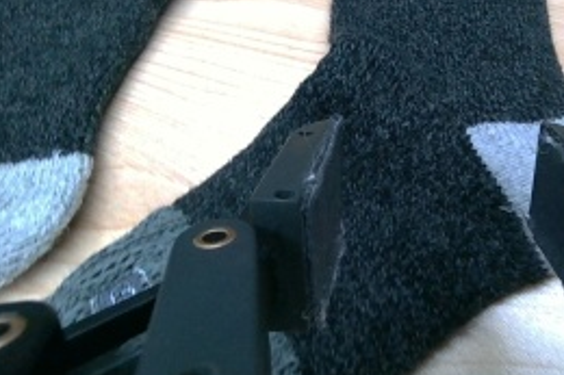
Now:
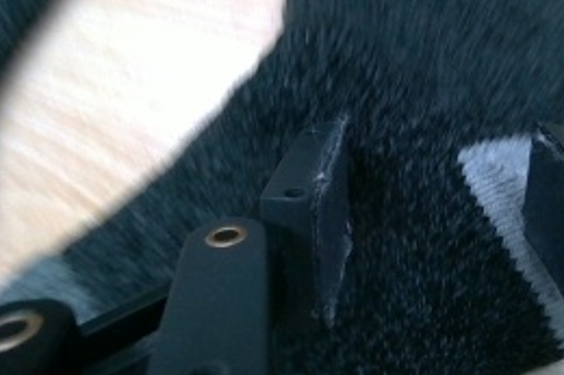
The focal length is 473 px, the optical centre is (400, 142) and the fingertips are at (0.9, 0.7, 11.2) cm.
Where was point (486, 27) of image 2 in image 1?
[484, 44]
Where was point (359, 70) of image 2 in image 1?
[389, 69]
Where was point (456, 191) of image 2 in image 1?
[466, 155]
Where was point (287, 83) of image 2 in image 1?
[339, 76]
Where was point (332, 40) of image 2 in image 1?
[370, 48]
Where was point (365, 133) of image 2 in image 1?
[396, 111]
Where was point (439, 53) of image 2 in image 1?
[448, 63]
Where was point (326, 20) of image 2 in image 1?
[364, 37]
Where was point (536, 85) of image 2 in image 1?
[524, 85]
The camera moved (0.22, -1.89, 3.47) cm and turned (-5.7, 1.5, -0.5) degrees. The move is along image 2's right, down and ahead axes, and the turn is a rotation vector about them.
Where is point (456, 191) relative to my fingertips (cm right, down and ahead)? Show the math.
Same point in image 1: (466, 155)
Lens distortion: small
Corrected for the turn = (466, 155) rotated by (5.7, -1.5, 0.5) degrees = (454, 108)
Shift in y = 108 - 191 = -83 px
Pixels from centre = 108 - 142 = -34 px
Depth = (focal length · move down - pixels from centre · move ahead) / shift = (473 · (-1.89) - (-34) · 3.47) / (-83) = (-893.97 - (-117.98)) / (-83) = -775.99 / (-83) = 9.3 cm
Right of the camera = (x - centre x) · depth / focal length = (456 - 400) · 9.3 / 473 = 1.1 cm
Down from the camera = (y - centre y) · depth / focal length = (191 - 142) · 9.3 / 473 = 1.0 cm
Offset = (right, down, depth) - fingertips = (1.1, 1.0, 9.3) - (0.9, 0.7, 11.2) = (0.2, 0.3, -1.9) cm
Would the fingertips close on that exact spot? yes
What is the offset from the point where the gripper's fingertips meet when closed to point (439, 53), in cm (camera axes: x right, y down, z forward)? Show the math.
Same point in image 1: (448, 63)
Lens distortion: small
Corrected for the turn = (448, 63) rotated by (5.7, -1.5, 0.5) degrees = (437, 14)
Shift in y = 14 - 53 = -39 px
Pixels from centre = 14 - 142 = -128 px
Depth = (focal length · move down - pixels from centre · move ahead) / shift = (473 · (-1.89) - (-128) · 3.47) / (-39) = (-893.97 - (-444.16)) / (-39) = -449.81 / (-39) = 11.5 cm
Right of the camera = (x - centre x) · depth / focal length = (439 - 400) · 11.5 / 473 = 0.9 cm
Down from the camera = (y - centre y) · depth / focal length = (53 - 142) · 11.5 / 473 = -2.2 cm
Offset = (right, down, depth) - fingertips = (0.9, -2.2, 11.5) - (0.9, 0.7, 11.2) = (0.0, -2.9, 0.3) cm
Would the fingertips close on that exact spot? no
